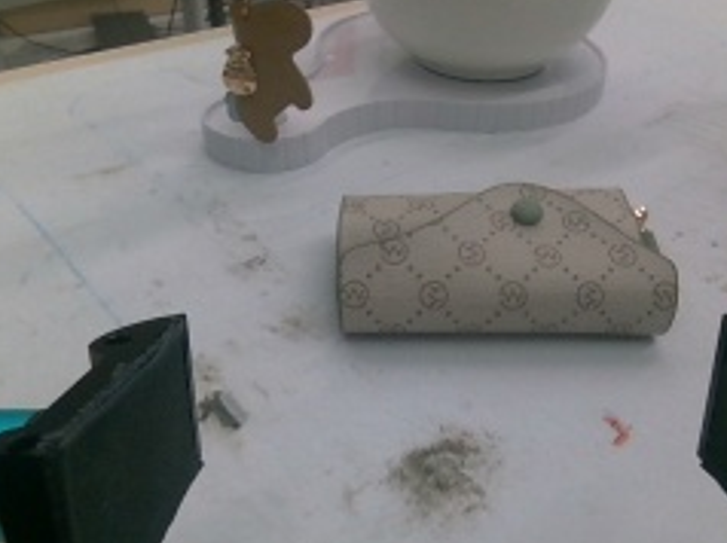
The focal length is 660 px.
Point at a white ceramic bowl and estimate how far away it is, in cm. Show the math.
Pixel: (484, 28)
Opposite edges: (383, 28), (591, 28)
Size in pixels = 591 - 383 = 208 px
Real size ≈ 10.4 cm
Depth = focal length * real size / size in pixels = 660 * 10.4 / 208 = 33.0 cm
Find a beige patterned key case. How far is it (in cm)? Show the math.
Pixel: (514, 260)
Opposite edges: (340, 256), (667, 260)
Size in pixels = sqrt((667 - 340)^2 + (260 - 256)^2) = 327 px
Real size ≈ 10.3 cm
Depth = focal length * real size / size in pixels = 660 * 10.3 / 327 = 20.8 cm
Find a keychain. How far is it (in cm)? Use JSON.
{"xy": [267, 86], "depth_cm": 27.1}
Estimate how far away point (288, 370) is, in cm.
20.1
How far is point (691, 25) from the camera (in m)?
0.515
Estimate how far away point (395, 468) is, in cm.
17.5
